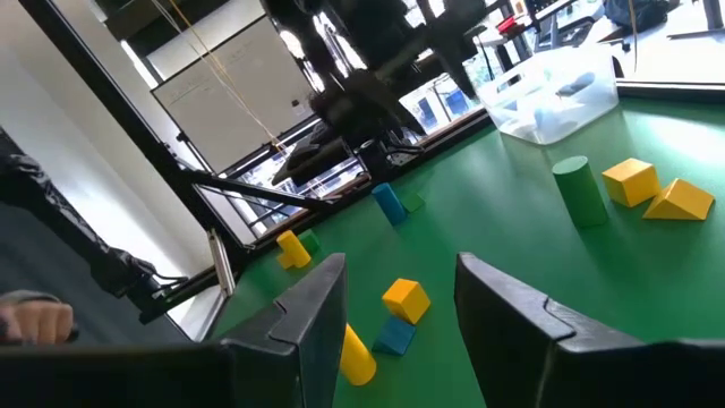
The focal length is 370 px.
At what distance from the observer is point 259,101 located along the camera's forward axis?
123.47 inches

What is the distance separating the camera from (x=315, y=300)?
0.243ft

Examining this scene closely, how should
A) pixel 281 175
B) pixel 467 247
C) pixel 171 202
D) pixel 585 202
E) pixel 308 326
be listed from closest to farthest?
pixel 308 326, pixel 585 202, pixel 467 247, pixel 281 175, pixel 171 202

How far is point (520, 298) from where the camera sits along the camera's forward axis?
0.246 ft

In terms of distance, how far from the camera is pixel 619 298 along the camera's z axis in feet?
0.88

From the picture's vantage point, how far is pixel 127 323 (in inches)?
86.94

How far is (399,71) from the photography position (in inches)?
12.98

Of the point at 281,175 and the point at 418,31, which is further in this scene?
the point at 281,175

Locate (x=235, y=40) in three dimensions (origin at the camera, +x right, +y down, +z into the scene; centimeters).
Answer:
(-112.6, -133.9, 299.1)

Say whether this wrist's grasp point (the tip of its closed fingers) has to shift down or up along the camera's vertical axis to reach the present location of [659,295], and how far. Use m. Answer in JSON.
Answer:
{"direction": "down", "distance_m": 0.045}

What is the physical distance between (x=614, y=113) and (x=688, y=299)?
35.1 centimetres

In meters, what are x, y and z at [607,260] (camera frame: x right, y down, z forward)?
(0.194, 0.046, 0.304)

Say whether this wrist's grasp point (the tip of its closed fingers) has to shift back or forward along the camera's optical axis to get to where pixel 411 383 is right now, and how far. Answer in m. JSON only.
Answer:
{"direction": "forward", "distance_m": 0.193}

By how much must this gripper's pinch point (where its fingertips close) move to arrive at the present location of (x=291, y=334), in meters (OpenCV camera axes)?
(-0.024, 0.003, -0.048)

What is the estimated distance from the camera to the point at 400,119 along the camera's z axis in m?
0.32

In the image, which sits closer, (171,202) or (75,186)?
(75,186)

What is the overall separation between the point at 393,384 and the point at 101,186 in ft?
11.32

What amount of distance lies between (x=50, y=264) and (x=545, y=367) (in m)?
2.61

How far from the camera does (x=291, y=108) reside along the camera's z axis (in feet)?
10.48

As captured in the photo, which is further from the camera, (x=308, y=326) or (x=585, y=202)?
(x=585, y=202)

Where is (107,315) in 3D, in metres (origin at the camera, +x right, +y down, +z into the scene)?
(-1.539, 0.641, 2.114)

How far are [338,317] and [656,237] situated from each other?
1.036ft

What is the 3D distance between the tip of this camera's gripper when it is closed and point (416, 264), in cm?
34.7

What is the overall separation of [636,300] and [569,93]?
33.7cm

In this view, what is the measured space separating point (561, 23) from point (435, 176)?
3.30 m

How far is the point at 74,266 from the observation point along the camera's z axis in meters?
2.09

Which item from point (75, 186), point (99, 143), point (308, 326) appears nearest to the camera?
point (308, 326)
